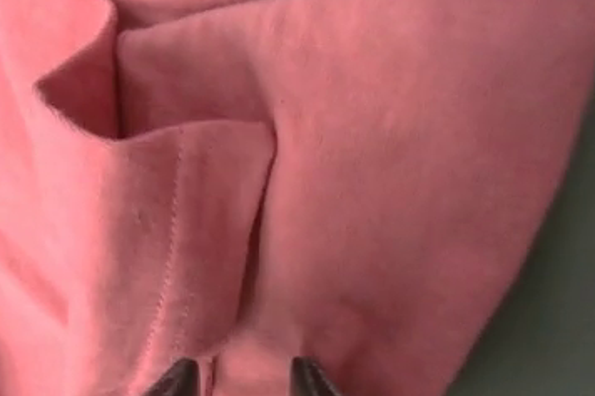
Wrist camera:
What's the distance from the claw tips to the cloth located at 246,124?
0.054 meters.
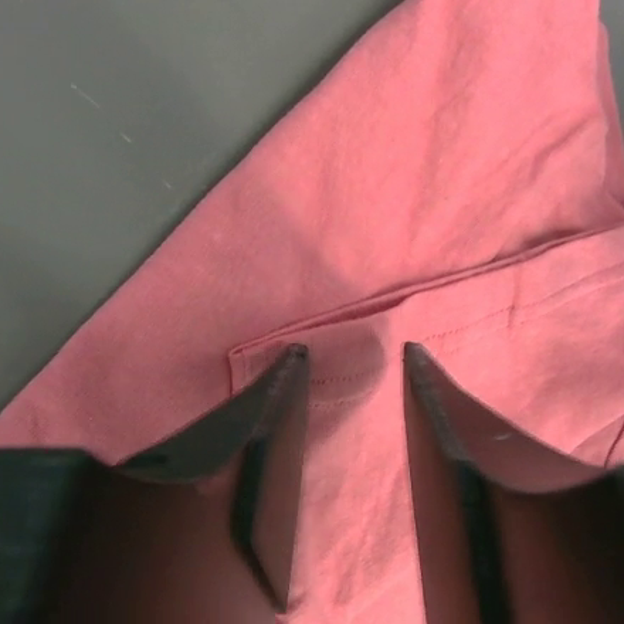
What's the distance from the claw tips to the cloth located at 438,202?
0.056 meters.
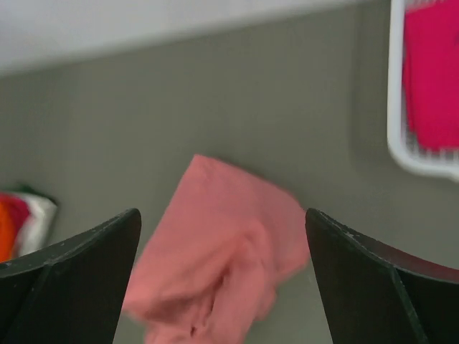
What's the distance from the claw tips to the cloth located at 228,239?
0.223 meters.
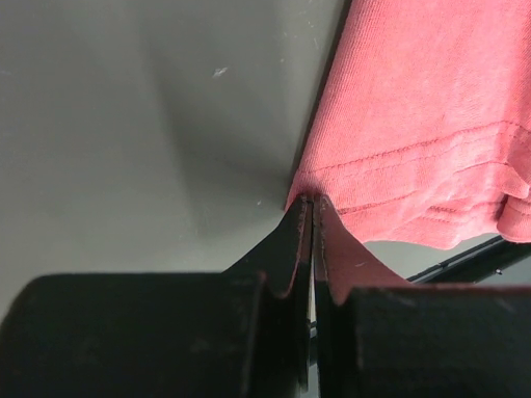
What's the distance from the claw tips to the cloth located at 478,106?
0.075 meters.
